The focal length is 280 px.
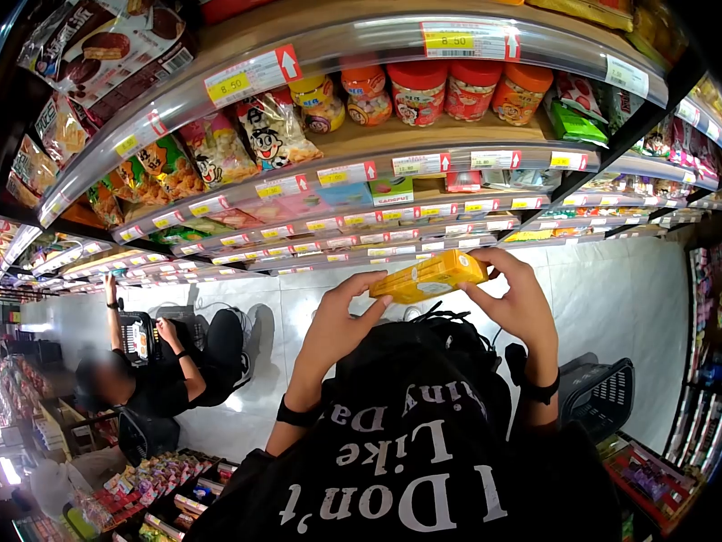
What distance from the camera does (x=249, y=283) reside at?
5.471ft

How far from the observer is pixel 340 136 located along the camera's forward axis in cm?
42.1

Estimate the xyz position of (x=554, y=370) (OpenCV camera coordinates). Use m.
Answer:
(0.260, 0.129, 0.285)

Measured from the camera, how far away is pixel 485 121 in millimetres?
385

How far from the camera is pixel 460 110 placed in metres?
0.363

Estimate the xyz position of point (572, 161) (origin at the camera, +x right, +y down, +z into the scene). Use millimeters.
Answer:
(402, -204, 375)

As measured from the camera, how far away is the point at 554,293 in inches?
51.08

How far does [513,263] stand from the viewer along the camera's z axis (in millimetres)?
297

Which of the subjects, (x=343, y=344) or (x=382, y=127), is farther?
(x=382, y=127)

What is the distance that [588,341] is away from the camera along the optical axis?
119.3cm

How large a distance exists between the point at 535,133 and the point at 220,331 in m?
1.403

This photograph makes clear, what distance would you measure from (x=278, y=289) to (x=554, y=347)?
4.912ft

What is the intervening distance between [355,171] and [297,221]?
29.2 centimetres

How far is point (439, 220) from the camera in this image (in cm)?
82.1

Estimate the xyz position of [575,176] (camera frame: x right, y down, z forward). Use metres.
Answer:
(0.551, -0.238, 0.515)

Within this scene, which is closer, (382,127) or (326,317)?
(326,317)

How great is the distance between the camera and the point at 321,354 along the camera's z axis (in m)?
0.335

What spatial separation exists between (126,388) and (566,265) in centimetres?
238.3

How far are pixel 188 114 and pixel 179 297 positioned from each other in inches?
74.56

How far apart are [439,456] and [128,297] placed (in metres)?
2.721

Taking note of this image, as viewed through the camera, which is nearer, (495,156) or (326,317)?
(326,317)
